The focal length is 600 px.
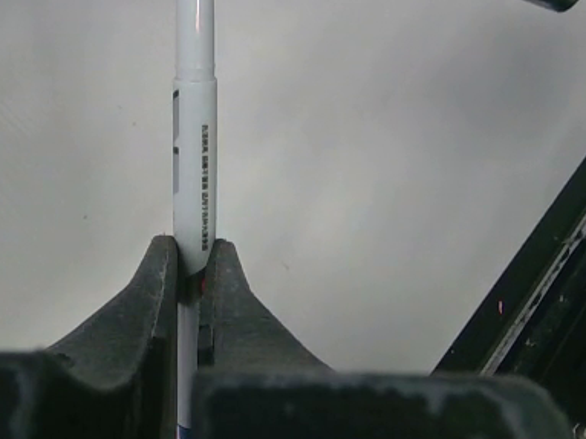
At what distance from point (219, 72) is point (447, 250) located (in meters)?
0.16

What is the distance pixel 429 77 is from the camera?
13.98 inches

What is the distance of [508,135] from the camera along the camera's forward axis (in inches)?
14.77

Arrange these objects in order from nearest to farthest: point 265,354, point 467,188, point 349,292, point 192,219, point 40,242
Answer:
point 265,354 → point 192,219 → point 40,242 → point 349,292 → point 467,188

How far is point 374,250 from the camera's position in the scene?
12.55 inches

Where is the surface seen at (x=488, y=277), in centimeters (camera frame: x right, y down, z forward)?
(10.8, 3.2, 35.0)

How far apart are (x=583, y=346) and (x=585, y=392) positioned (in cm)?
2.4

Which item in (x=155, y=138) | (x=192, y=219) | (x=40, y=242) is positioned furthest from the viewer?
(x=155, y=138)

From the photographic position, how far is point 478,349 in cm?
34.0

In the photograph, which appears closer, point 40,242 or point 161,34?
point 40,242

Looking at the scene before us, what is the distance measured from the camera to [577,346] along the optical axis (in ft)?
1.16

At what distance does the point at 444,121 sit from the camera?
13.96 inches

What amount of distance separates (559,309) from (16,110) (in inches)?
12.27

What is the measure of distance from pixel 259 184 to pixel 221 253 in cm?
16.7

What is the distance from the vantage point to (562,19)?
0.42 metres

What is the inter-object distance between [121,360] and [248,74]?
9.61 inches

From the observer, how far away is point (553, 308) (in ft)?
1.20

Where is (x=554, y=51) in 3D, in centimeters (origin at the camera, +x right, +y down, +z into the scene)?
(17.1, -11.1, 40.7)

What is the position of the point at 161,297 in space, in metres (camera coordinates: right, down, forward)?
(-0.023, 0.013, 0.102)

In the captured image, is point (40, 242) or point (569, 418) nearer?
point (40, 242)

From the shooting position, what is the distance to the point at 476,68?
0.37m

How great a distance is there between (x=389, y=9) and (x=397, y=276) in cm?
15.4

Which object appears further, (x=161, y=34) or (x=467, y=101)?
(x=467, y=101)
